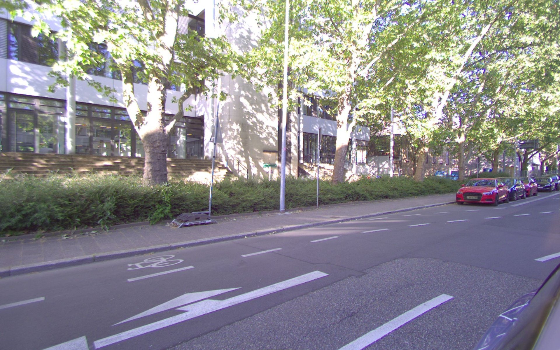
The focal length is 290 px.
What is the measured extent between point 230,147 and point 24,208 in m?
13.3

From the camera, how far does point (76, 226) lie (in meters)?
6.80

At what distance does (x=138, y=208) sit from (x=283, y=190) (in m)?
4.87

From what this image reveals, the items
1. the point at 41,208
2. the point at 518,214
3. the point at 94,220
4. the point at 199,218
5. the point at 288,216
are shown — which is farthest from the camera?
the point at 518,214

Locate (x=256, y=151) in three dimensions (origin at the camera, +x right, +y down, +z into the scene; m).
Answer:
(-1.35, -1.32, 19.91)

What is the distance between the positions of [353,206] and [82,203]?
9.69 meters

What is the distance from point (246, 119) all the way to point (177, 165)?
5604mm

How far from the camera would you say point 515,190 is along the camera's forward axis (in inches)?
697

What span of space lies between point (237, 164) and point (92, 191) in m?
12.1

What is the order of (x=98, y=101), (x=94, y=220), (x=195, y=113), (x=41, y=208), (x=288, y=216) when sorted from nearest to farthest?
(x=41, y=208) → (x=94, y=220) → (x=288, y=216) → (x=98, y=101) → (x=195, y=113)

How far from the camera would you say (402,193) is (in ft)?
55.0

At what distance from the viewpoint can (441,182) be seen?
2190 centimetres

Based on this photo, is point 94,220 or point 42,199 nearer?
point 42,199

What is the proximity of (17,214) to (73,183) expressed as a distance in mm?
1362

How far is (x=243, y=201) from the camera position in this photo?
392 inches

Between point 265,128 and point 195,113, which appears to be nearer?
point 265,128

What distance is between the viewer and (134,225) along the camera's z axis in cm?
748

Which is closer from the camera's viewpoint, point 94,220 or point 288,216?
point 94,220

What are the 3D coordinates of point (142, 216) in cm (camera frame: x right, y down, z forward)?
(-357, 116, 774)

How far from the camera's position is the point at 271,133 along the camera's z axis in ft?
68.1

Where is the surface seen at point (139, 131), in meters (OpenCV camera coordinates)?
(-4.03, -1.13, 8.56)

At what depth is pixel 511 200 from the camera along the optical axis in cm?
1642

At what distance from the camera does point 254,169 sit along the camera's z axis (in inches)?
779
